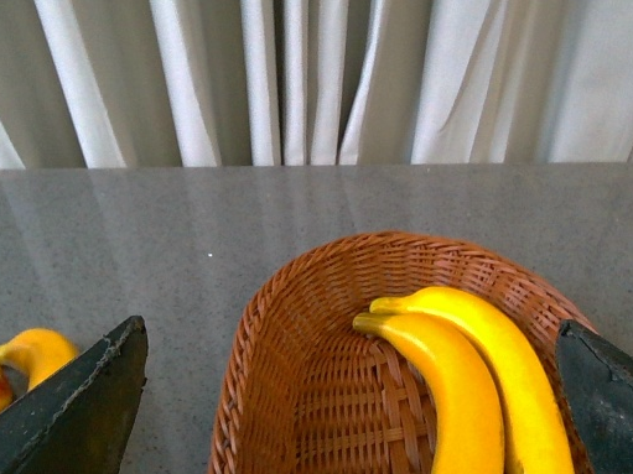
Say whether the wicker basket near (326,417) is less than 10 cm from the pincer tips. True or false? False.
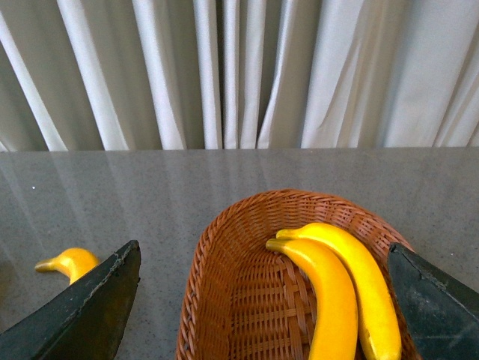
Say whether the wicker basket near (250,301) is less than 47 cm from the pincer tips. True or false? True.
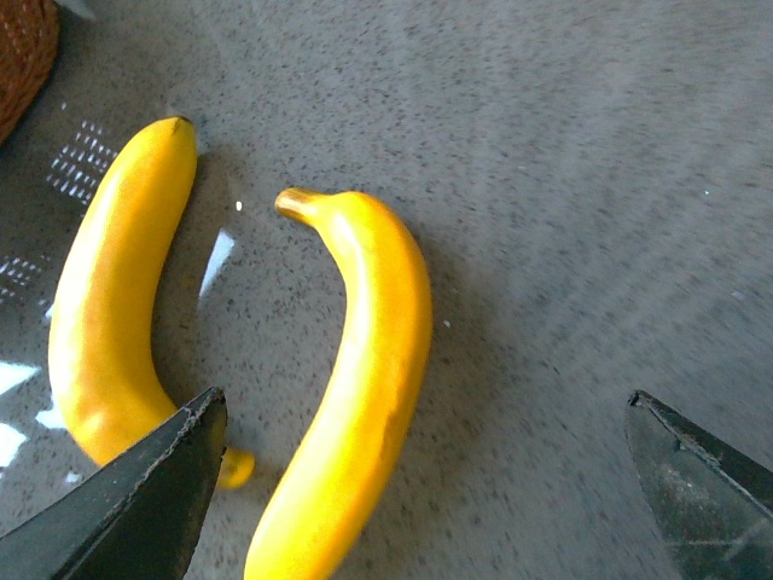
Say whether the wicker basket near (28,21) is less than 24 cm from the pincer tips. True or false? False.
